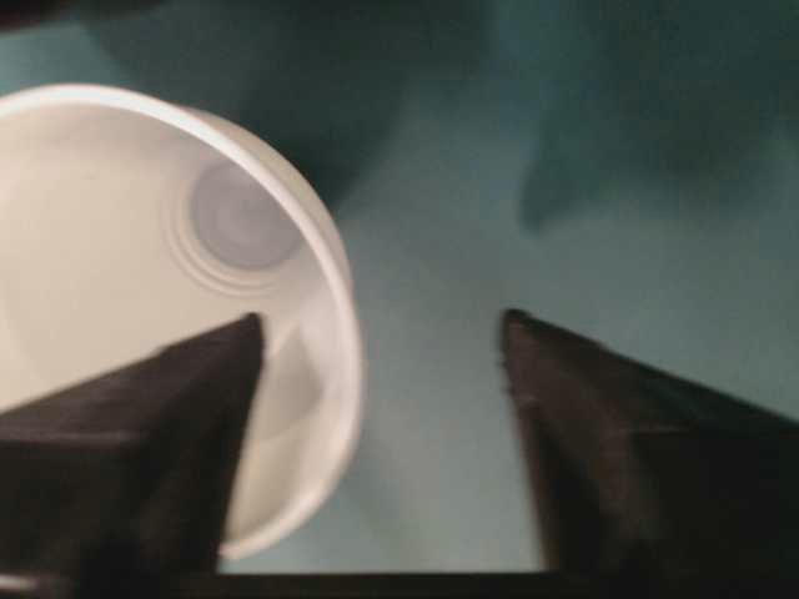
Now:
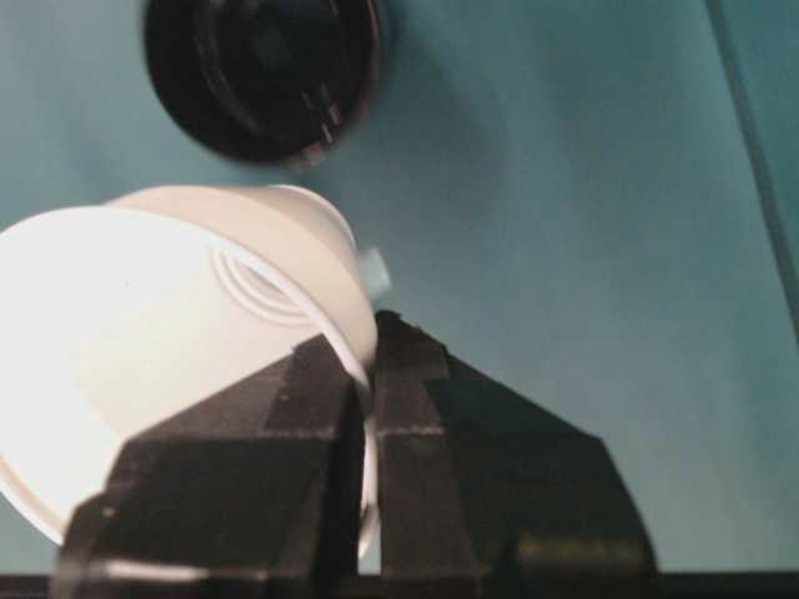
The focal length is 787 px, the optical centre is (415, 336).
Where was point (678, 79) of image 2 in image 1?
out of view
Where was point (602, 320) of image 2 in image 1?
[680, 281]
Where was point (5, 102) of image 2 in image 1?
out of view
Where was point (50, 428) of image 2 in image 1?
out of view
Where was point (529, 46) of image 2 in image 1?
out of view
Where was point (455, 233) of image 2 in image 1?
[419, 148]
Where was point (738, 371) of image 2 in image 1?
out of view
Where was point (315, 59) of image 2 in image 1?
out of view
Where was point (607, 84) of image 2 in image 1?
out of view
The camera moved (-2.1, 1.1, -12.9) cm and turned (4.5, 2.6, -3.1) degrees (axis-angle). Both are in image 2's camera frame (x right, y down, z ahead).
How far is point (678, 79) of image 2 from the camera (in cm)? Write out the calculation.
Match in image 1: out of view, so can't triangulate
Estimated depth ≈ 28.5 cm
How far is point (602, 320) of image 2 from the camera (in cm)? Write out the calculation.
Match in image 1: (680, 281)
Lens distortion: small
Without the rotation = (680, 281) rotated by (-4.5, -2.6, 3.1) degrees = (641, 356)
Parallax in x = 641 − 602 = 39 px
Pixels from centre = 641 − 415 = 226 px
Depth = (focal length × move right − pixels from centre × move ahead) / parallax = (787 × (-2.1) − 226 × (-12.9)) / 39 = (-1652.7 − (-2915.4)) / 39 = 1262.7 / 39 = 32.4 cm
